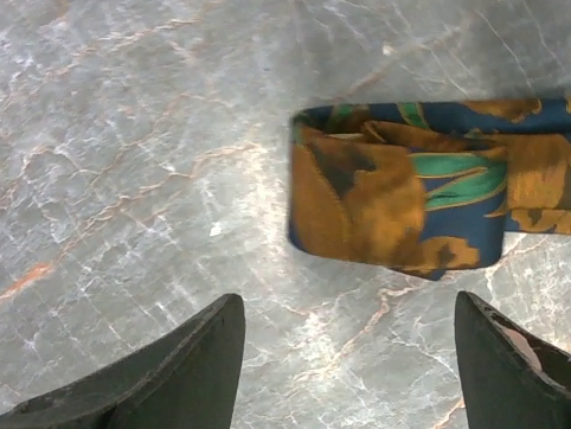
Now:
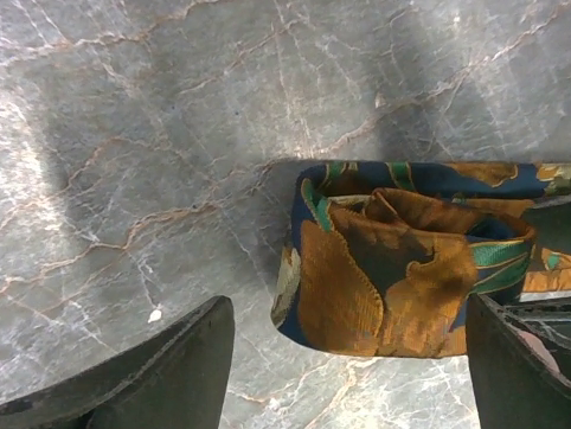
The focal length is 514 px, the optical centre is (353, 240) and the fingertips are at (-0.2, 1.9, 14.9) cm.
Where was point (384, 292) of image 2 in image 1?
[342, 200]
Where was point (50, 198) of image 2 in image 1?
[143, 139]
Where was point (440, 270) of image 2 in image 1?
[391, 181]
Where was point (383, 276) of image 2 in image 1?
[338, 185]
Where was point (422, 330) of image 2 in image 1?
[388, 238]
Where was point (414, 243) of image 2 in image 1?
[357, 154]
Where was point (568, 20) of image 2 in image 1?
out of view
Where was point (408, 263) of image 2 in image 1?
[354, 172]
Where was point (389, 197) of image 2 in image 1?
[382, 129]
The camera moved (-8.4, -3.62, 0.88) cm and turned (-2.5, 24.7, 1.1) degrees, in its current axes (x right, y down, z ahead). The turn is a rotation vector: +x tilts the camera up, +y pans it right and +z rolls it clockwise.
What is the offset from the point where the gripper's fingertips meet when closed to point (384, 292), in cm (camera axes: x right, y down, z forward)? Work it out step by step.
Same point in image 1: (342, 200)
Lens distortion: small
Corrected for the turn = (342, 200) rotated by (2.5, -24.7, -1.1) degrees = (101, 174)
Shift in x = 101 − 384 = -283 px
Pixels from centre = 101 − 353 = -252 px
Depth = (focal length × move right − pixels from centre × move ahead) / shift = (514 × (-8.4) − (-252) × 0.88) / (-283) = (-4317.6 − (-221.76)) / (-283) = -4095.84 / (-283) = 14.5 cm
Right of the camera = (x − centre x) × depth / focal length = (384 − 353) × 14.5 / 514 = 0.9 cm
Down from the camera = (y − centre y) × depth / focal length = (292 − 240) × 14.5 / 514 = 1.5 cm
Offset = (right, down, depth) − fingertips = (0.9, 1.5, 14.5) − (-0.2, 1.9, 14.9) = (1.1, -0.4, -0.4) cm
Is that point where the fingertips would close? yes
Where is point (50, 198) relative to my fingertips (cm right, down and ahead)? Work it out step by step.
Same point in image 1: (143, 139)
Lens distortion: small
Corrected for the turn = (143, 139) rotated by (2.5, -24.7, -1.1) degrees = (-206, 82)
Shift in x = -206 − 50 = -256 px
Pixels from centre = -206 − 353 = -559 px
Depth = (focal length × move right − pixels from centre × move ahead) / shift = (514 × (-8.4) − (-559) × 0.88) / (-256) = (-4317.6 − (-491.92)) / (-256) = -3825.68 / (-256) = 14.9 cm
Right of the camera ≈ -8.9 cm
Down from the camera ≈ -1.2 cm
Offset = (right, down, depth) − fingertips = (-8.9, -1.2, 14.9) − (-0.2, 1.9, 14.9) = (-8.7, -3.1, 0.0) cm
Is that point where the fingertips would close? no
